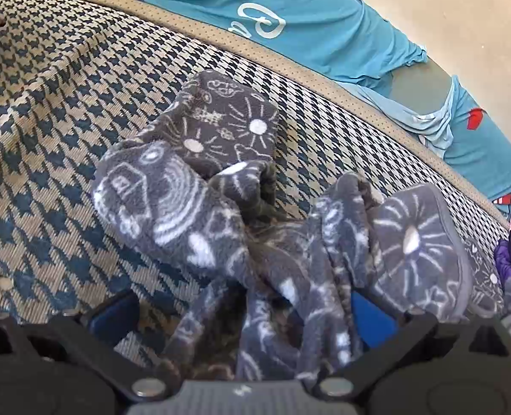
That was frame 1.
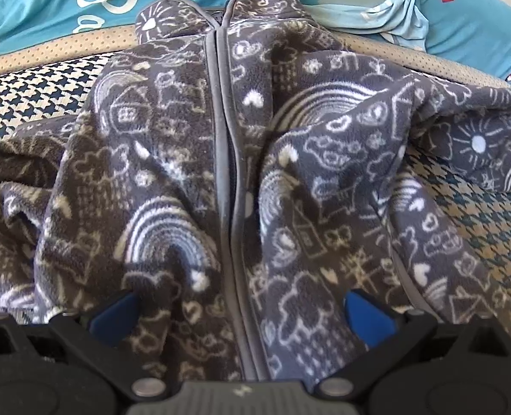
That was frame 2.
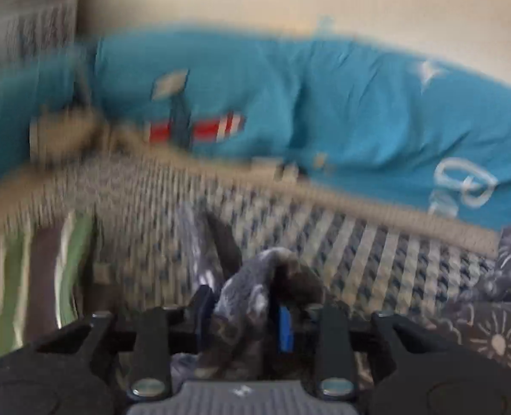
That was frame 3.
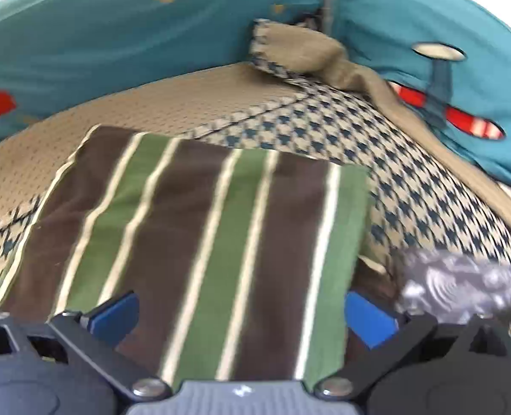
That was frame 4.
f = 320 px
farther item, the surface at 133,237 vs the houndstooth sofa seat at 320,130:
the houndstooth sofa seat at 320,130
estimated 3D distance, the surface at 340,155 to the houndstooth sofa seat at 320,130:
38 millimeters
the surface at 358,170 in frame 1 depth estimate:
364 millimeters
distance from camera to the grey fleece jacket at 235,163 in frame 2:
169 millimeters
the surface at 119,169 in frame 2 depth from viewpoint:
161 millimeters
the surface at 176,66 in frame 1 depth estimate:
322 millimeters
